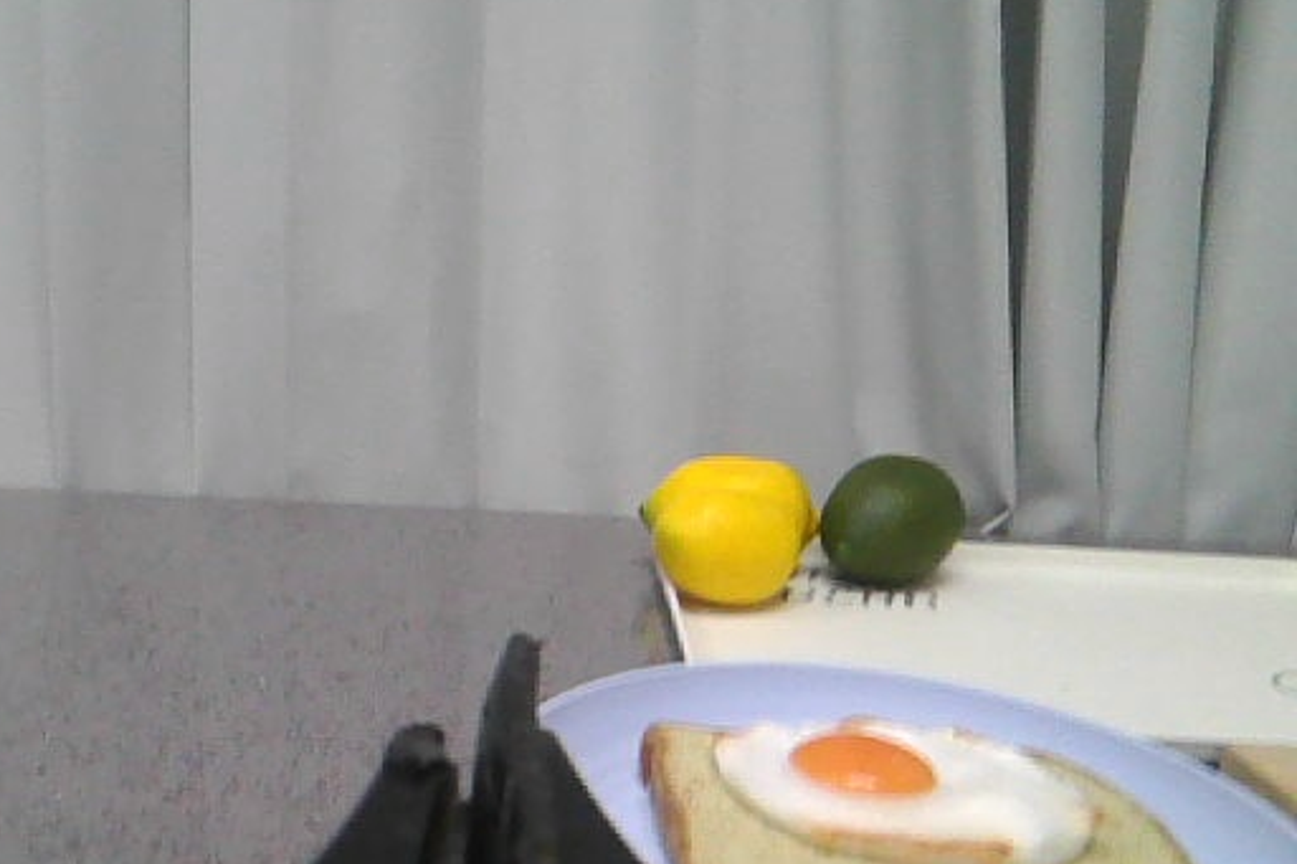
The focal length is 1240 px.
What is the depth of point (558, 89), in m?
0.742
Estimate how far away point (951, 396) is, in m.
0.776
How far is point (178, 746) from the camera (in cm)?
44.5
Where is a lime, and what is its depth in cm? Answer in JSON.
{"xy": [895, 515], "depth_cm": 63.0}
